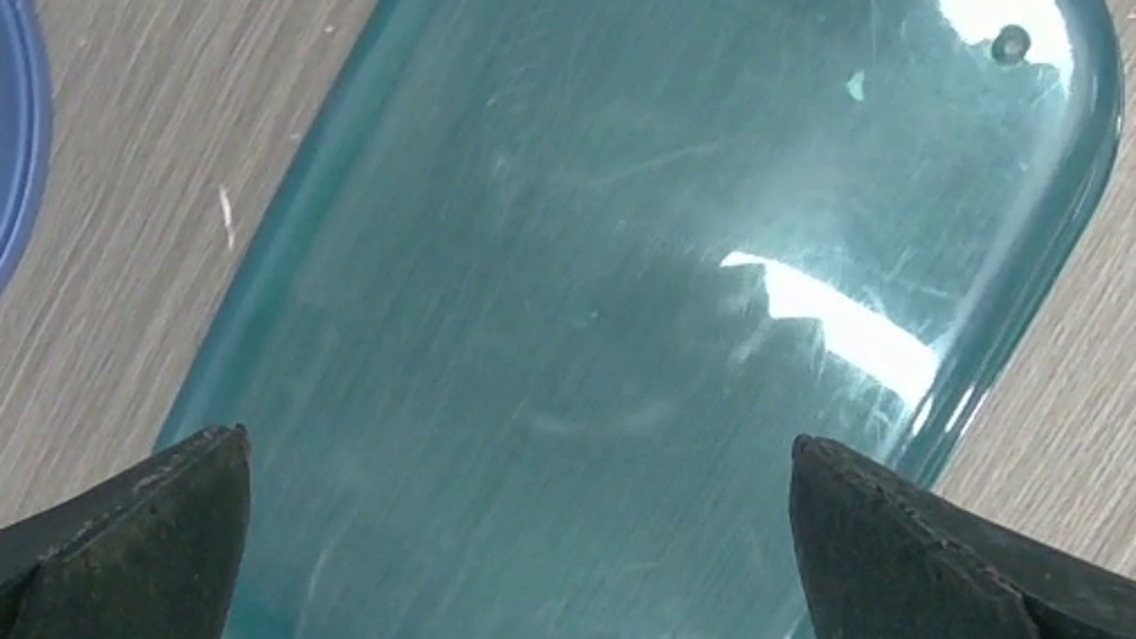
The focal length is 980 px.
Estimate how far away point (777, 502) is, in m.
0.267
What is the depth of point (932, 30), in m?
0.257
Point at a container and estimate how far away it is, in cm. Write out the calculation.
Location: (696, 183)
Edges: (314, 128), (931, 476)
Size in pixels = √((931 − 314)² + (476 − 128)²) = 708 px
Real size ≈ 20.3 cm
Distance from the camera = focal length × real size / size in pixels = 980 × 20.3 / 708 = 28.1 cm
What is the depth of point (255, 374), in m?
0.293
